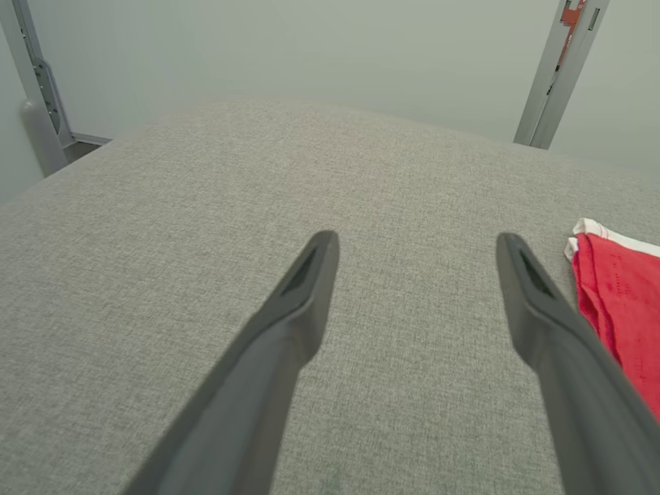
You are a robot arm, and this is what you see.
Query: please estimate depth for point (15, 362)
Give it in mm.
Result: Around 204 mm.
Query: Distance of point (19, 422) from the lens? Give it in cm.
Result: Somewhere near 18.4 cm.
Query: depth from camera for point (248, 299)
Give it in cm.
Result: Point (248, 299) sits about 23.0 cm away.
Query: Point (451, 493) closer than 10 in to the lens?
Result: Yes
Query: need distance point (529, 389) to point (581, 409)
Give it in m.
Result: approx 0.149 m
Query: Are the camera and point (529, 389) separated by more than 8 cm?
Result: Yes
